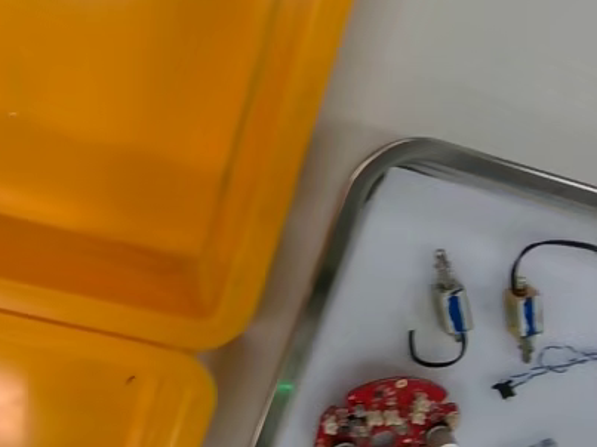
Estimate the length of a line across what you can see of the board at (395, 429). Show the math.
Actual span ≈ 9.0 cm
Endpoints: (317, 429), (454, 429)
Span in the image = 454 − 317 = 137 px
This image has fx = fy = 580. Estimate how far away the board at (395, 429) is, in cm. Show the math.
Depth = focal length × actual span / span in the image = 580 × 9.0 / 137 = 38.1 cm
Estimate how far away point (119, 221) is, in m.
0.324
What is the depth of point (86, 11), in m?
0.287
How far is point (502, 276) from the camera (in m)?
0.352
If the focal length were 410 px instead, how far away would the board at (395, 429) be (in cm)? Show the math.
Depth = focal length × actual span / span in the image = 410 × 9.0 / 137 = 26.9 cm
